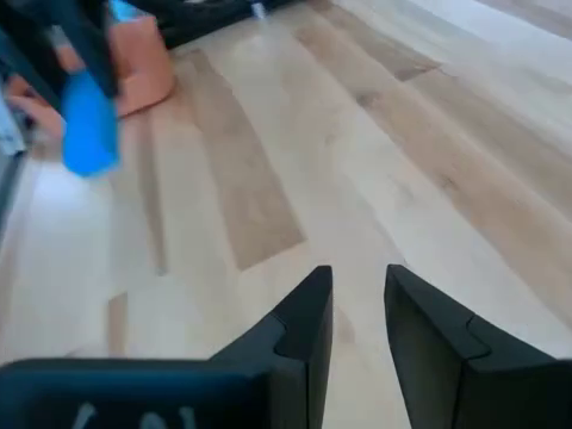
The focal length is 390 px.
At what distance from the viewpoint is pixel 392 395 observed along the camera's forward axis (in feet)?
0.55

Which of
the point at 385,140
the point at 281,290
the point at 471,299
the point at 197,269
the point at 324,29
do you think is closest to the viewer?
the point at 471,299

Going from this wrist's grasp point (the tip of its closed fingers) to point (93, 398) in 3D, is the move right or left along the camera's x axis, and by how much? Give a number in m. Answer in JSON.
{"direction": "left", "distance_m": 0.039}

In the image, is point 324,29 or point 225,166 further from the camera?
point 324,29

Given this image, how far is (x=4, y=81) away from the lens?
478mm

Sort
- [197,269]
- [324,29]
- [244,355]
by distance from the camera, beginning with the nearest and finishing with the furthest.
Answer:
[244,355], [197,269], [324,29]

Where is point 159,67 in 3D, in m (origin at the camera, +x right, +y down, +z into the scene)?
(-0.131, -0.153, 0.418)

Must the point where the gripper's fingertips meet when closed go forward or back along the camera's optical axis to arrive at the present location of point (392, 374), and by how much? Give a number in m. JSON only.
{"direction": "forward", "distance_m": 0.065}

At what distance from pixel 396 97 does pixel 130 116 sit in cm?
29.0

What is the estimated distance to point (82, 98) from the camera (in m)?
0.24

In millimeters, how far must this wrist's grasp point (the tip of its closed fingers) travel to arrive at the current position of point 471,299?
105

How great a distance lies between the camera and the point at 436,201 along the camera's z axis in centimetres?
22.8

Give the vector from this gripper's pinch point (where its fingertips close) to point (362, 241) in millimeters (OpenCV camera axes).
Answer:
(25, -4, 120)

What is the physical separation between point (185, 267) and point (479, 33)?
322 mm

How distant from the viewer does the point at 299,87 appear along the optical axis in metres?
0.37

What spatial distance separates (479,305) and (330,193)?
120 mm

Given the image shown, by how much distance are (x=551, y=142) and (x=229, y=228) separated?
0.714 feet

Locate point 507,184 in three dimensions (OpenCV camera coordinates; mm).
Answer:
(132, -18, 219)

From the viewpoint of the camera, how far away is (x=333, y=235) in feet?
0.78

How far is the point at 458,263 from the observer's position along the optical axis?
0.646 ft

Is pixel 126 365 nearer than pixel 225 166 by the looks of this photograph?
Yes

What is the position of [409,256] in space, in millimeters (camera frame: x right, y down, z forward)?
(69, 24, 210)

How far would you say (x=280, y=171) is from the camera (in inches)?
11.64

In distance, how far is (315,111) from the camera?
0.33 m

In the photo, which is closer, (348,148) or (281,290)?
(281,290)

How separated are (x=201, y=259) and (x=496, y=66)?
0.27 m

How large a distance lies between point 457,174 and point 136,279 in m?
0.22
